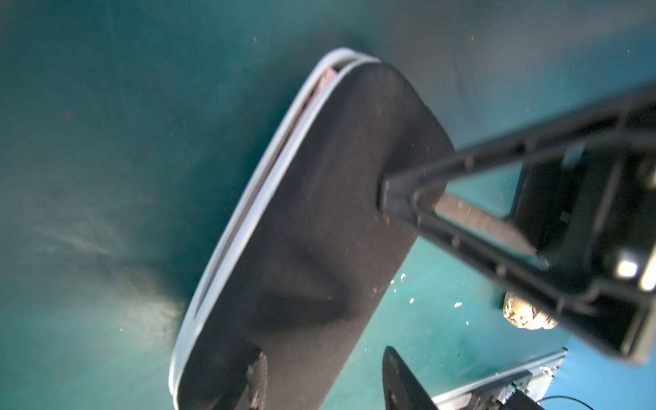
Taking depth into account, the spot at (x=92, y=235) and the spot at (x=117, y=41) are 7 centimetres apart.
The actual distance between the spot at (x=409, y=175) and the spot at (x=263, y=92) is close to 7 centimetres.
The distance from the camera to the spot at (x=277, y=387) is 11 centimetres.
